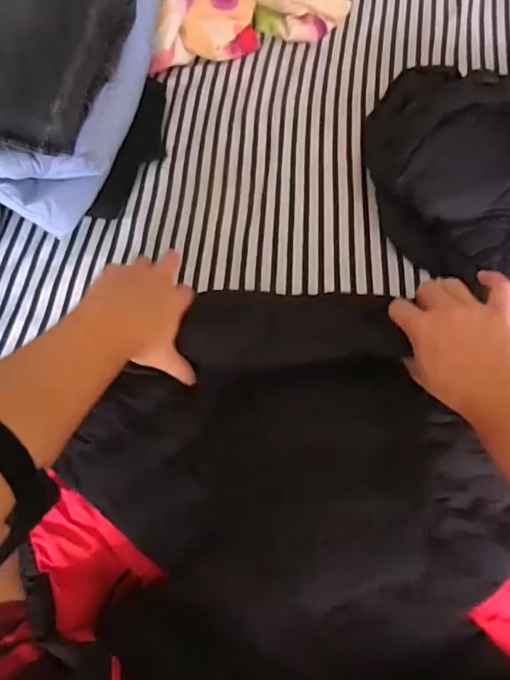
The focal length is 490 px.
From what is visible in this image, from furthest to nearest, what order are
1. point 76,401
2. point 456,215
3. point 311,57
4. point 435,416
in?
point 311,57
point 456,215
point 435,416
point 76,401

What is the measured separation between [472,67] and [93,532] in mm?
817

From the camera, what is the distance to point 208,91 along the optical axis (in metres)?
0.736

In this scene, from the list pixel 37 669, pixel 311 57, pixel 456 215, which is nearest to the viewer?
pixel 37 669

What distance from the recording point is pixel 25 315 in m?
0.584

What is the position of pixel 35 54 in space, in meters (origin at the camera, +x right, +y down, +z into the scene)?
(-0.252, -0.330, 0.519)

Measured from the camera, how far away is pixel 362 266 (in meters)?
0.624

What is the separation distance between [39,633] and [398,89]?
736 mm

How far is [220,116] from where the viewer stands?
0.720 meters

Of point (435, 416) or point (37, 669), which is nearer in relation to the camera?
point (37, 669)

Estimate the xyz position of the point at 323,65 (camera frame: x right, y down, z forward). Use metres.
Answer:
(0.106, -0.432, 0.749)

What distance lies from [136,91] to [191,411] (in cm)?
43.9

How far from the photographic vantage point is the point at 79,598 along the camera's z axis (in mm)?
455

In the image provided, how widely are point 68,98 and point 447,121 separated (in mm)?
458

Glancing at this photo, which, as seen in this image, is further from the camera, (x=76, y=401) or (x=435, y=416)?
(x=435, y=416)

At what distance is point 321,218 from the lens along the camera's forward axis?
0.655 metres

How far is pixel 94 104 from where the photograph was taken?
57.5cm

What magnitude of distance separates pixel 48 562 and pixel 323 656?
0.895ft

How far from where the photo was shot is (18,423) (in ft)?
0.958

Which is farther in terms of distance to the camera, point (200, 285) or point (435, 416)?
point (200, 285)

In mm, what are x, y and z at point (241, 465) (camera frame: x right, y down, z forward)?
(-15, 126, 521)

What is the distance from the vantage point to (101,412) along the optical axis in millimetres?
483

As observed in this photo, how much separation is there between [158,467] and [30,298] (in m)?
0.275
